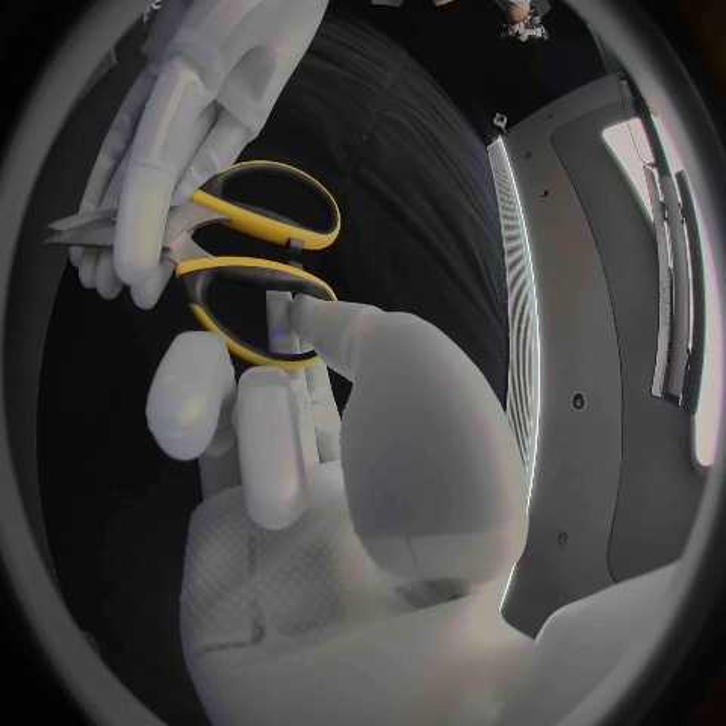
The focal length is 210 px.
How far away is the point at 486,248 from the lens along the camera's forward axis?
3.738ft

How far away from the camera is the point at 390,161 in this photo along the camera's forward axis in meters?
0.71

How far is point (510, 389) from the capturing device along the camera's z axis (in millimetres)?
1121

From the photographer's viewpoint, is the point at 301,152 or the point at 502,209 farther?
the point at 502,209

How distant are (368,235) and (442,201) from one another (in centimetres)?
59.7

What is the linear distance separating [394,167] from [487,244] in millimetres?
884

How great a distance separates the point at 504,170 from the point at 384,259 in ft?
6.91

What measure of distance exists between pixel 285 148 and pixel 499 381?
144.4cm

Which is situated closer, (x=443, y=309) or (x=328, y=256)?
(x=328, y=256)

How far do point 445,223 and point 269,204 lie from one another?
0.83m

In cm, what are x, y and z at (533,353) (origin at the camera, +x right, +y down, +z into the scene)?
(114.5, -4.7, 103.5)

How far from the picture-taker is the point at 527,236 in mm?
1180

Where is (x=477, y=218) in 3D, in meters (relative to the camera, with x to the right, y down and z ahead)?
(0.821, -0.785, 1.119)

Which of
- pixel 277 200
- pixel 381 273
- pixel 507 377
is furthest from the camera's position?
pixel 507 377

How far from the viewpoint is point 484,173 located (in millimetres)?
1404

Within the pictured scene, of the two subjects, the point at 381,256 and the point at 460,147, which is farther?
the point at 460,147

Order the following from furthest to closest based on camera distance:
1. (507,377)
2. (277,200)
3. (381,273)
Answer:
(507,377) → (381,273) → (277,200)

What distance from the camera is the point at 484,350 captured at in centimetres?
100.7

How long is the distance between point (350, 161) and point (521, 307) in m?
1.35

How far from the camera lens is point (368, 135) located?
2.144 feet

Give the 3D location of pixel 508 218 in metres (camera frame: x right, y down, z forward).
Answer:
(1.344, -1.018, 1.336)

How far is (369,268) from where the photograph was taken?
0.61 m

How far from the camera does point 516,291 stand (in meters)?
1.21
